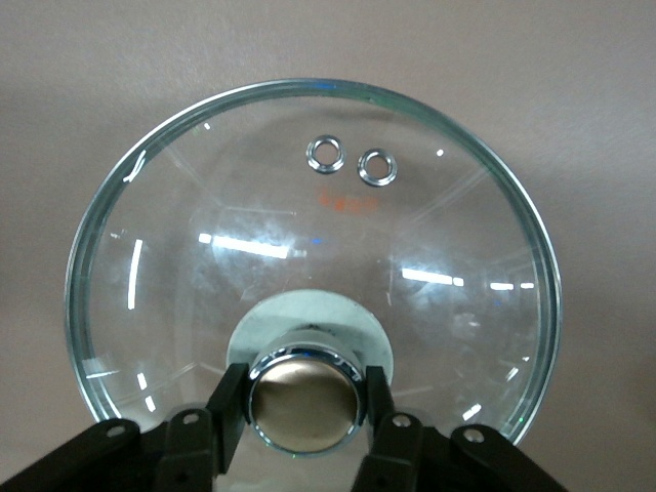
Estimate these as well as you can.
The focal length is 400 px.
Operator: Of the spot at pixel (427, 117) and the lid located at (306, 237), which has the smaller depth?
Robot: The spot at pixel (427, 117)
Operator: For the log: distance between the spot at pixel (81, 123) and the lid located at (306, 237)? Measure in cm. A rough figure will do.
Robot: 15 centimeters
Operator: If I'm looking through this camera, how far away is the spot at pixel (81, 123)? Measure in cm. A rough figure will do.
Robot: 24 centimeters
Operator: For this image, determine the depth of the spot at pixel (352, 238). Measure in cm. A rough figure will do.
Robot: 24 centimeters
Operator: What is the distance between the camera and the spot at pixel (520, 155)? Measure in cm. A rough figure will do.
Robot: 24 centimeters
